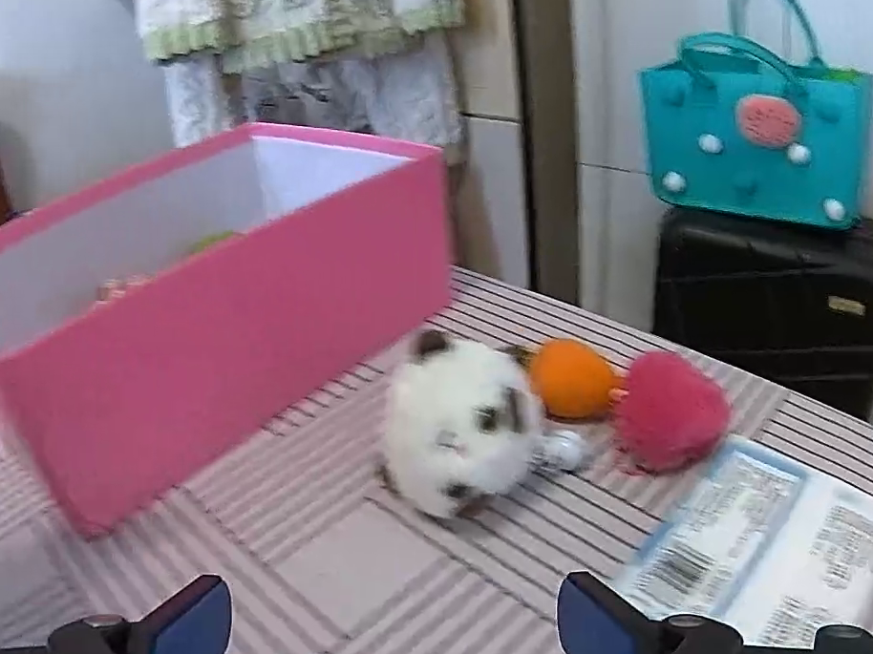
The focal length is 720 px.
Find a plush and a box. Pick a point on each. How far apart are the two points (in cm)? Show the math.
Plush: pixel (464, 426), depth: about 28.4 cm
Box: pixel (230, 340), depth: about 35.0 cm
Offset in the image plane: about 11.8 cm
Depth offset = 35.0 - 28.4 = 6.6 cm
Total distance = sqrt(offset in the image plane^2 + depth offset^2) = sqrt(11.8^2 + 6.6^2) = 13.5 cm
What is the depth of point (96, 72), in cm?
139.5
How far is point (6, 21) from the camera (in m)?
1.19
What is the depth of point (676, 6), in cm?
87.1
